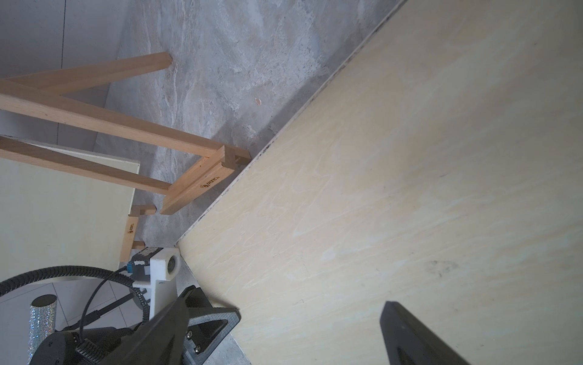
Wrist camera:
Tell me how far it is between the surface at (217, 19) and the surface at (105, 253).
Roughly 540 millimeters.
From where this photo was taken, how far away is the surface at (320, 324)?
Roughly 223 millimeters.
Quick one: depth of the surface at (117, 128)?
Roughly 200 millimeters.
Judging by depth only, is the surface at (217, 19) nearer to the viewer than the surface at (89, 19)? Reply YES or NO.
YES.
